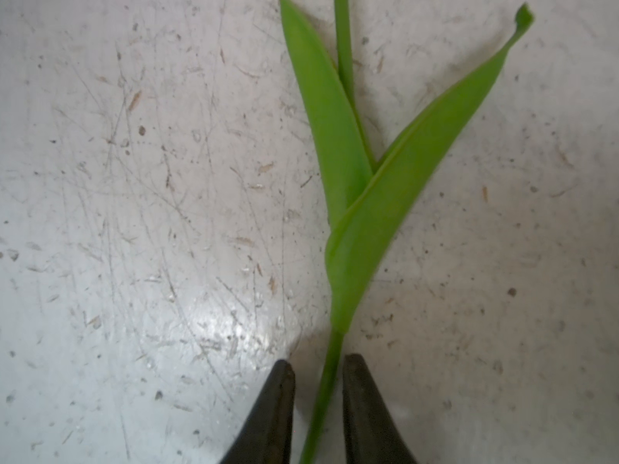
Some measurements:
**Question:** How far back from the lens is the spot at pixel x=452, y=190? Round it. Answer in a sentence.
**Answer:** The spot at pixel x=452, y=190 has a depth from the camera of 10 centimeters.

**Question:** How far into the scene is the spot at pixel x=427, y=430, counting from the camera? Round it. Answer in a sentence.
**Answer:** By my estimate, the spot at pixel x=427, y=430 is 10 centimeters from the camera.

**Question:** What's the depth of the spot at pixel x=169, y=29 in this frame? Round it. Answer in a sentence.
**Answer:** The spot at pixel x=169, y=29 appears at a camera distance of 11 centimeters.

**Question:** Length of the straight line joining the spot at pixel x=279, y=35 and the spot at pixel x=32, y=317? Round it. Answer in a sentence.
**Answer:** The real-world distance between the spot at pixel x=279, y=35 and the spot at pixel x=32, y=317 is approximately 16 centimeters.

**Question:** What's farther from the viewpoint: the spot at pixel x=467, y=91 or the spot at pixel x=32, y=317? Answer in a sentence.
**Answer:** Of the pair the spot at pixel x=467, y=91 and the spot at pixel x=32, y=317, the one farther out is the spot at pixel x=32, y=317.

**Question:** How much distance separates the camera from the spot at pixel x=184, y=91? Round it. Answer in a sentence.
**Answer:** The estimated depth of the spot at pixel x=184, y=91 from the camera is 11 centimeters.

